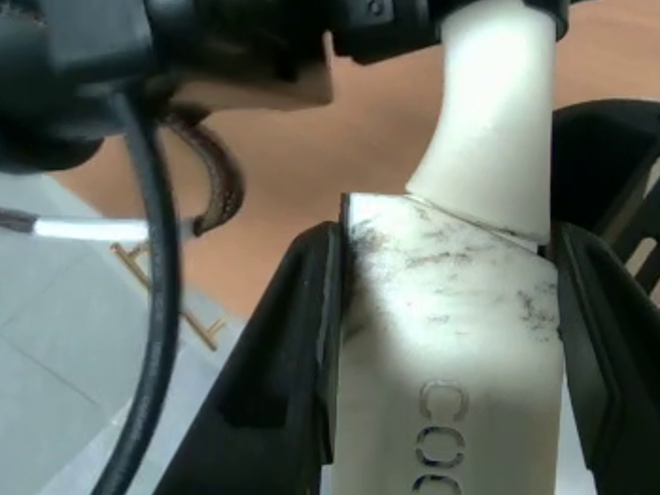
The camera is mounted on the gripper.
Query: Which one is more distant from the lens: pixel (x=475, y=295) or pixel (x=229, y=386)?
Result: pixel (x=475, y=295)
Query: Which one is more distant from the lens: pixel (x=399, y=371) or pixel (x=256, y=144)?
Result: pixel (x=256, y=144)
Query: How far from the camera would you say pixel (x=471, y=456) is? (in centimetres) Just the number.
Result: 12.6
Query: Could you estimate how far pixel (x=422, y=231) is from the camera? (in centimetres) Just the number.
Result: 13.8
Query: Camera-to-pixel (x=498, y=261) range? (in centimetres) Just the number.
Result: 13.3
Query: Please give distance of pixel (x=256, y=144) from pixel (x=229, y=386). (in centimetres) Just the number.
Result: 63.4
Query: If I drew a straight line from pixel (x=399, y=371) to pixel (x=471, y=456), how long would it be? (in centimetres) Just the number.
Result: 2.3
